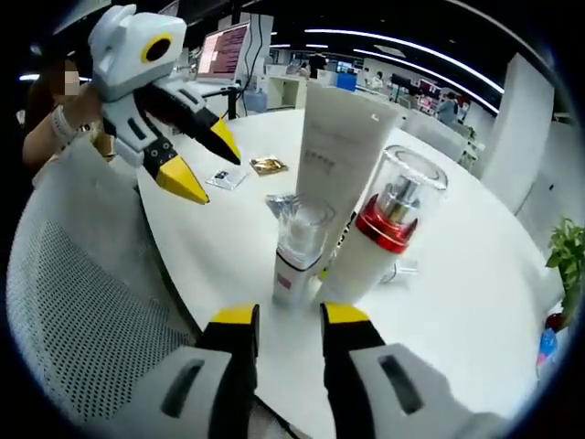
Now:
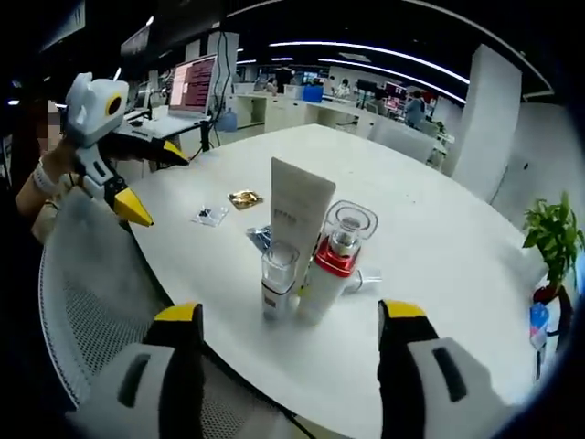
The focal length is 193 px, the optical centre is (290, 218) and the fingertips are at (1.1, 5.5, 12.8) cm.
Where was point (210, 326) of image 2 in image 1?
[205, 304]
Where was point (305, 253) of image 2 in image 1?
[342, 216]
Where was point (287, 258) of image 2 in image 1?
[318, 216]
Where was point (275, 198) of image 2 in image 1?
[309, 138]
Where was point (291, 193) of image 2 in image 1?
[332, 127]
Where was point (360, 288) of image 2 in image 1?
[392, 280]
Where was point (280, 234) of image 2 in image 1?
[309, 186]
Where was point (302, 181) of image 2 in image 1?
[350, 109]
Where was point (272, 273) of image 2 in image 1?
[295, 237]
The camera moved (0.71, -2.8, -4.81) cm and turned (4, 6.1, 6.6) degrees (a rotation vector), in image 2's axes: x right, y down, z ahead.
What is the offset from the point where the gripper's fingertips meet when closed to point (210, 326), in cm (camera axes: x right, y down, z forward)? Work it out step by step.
Match in image 1: (205, 304)
Lens distortion: too large to triangulate
Depth by eye ≈ 20.7 cm
Right of the camera ≈ -10.4 cm
Down from the camera ≈ 14.1 cm
From the fingertips = (right, down, depth) - fingertips = (-10.4, 14.1, 20.7) - (1.1, 5.5, 12.8) = (-11.5, 8.6, 7.9) cm
Between the fingers? no
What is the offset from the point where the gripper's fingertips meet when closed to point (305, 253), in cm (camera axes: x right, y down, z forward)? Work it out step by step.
Match in image 1: (342, 216)
Lens distortion: small
Without the rotation = (342, 216) rotated by (-4, -6.1, -6.6) degrees = (321, 225)
Disparity in y = 225 - 253 = -28 px
Pixels from centre = 225 - 218 = 7 px
Depth = (focal length · move down - pixels from centre · move ahead) / disparity = (193 · (-2.8) - 7 · (-4.81)) / (-28) = (-540.4 - (-33.67)) / (-28) = -506.73 / (-28) = 18.1 cm
Right of the camera = (x - centre x) · depth / focal length = (305 - 290) · 18.1 / 193 = 1.4 cm
Down from the camera = (y - centre y) · depth / focal length = (253 - 218) · 18.1 / 193 = 3.3 cm
From the fingertips = (right, down, depth) - fingertips = (1.4, 3.3, 18.1) - (1.1, 5.5, 12.8) = (0.3, -2.2, 5.3) cm
Between the fingers? no
